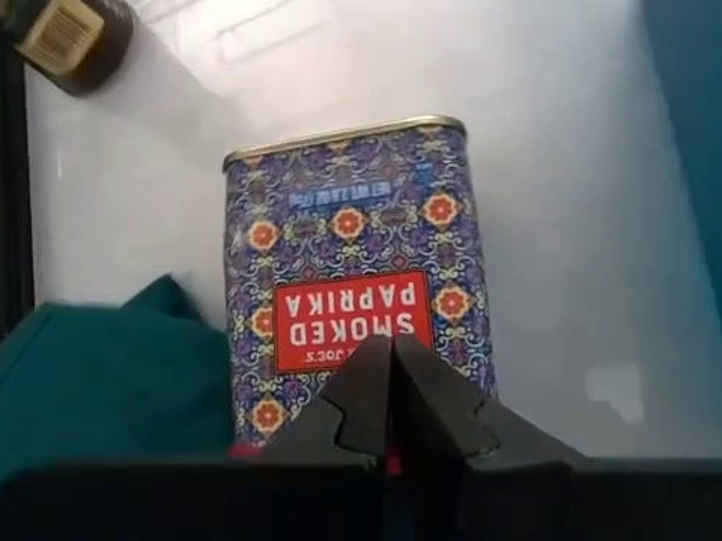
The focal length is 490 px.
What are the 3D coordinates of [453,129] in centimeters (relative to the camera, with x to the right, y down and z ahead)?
(2.1, -3.2, 11.3)

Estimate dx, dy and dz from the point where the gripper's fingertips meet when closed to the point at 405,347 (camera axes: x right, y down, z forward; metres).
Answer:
(0.002, -0.005, -0.013)

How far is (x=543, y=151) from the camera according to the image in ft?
0.509

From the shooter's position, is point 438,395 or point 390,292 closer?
point 438,395

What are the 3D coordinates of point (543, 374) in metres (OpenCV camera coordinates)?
(0.054, 0.031, 0.145)

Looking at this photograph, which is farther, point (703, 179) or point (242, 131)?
point (242, 131)

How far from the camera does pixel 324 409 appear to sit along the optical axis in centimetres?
7.0

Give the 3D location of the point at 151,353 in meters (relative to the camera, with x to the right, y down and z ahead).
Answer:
(-0.068, 0.027, 0.156)

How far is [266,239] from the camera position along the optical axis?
0.117 m

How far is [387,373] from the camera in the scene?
8.4 cm

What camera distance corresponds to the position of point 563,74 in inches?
6.18

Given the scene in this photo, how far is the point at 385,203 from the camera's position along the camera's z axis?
11.2 cm

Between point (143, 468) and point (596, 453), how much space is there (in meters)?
0.137

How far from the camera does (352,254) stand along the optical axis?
0.367 ft

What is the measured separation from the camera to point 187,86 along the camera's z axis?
0.666 feet

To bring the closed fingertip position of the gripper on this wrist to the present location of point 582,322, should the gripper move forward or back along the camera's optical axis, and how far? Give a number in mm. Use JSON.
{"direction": "forward", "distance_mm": 35}

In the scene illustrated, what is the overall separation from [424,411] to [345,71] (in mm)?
144

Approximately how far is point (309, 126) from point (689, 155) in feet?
0.399

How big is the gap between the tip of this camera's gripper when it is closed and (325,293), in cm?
2.1

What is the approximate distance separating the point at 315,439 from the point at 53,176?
0.721 feet

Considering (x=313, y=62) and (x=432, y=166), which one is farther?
(x=313, y=62)

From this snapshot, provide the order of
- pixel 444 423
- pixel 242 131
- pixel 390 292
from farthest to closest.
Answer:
1. pixel 242 131
2. pixel 390 292
3. pixel 444 423

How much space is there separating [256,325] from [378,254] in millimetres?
33

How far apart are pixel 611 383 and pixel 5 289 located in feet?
0.777

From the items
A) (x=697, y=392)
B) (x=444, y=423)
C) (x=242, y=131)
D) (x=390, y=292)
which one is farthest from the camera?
(x=242, y=131)

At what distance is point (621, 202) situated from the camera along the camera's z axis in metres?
0.146

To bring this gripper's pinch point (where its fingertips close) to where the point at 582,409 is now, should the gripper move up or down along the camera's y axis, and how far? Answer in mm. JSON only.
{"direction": "down", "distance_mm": 20}
